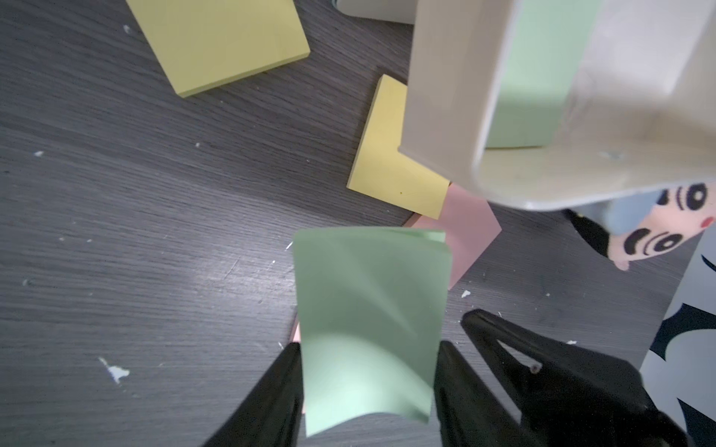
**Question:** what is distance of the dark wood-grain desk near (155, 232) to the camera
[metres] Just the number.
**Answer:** 0.147

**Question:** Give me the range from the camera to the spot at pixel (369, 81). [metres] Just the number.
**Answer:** 0.174

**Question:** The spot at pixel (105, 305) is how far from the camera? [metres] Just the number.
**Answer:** 0.146

